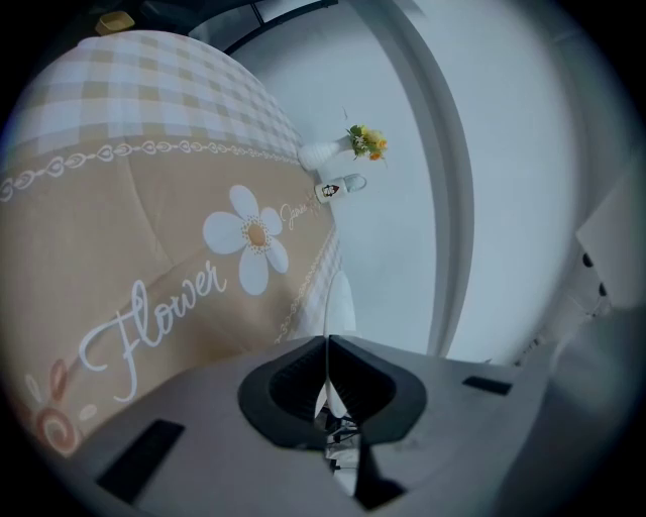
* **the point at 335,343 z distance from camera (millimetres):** 95
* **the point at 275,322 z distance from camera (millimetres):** 227
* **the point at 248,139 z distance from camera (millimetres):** 238
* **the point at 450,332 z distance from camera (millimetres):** 975
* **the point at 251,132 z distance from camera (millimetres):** 249
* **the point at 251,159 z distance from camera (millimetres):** 245
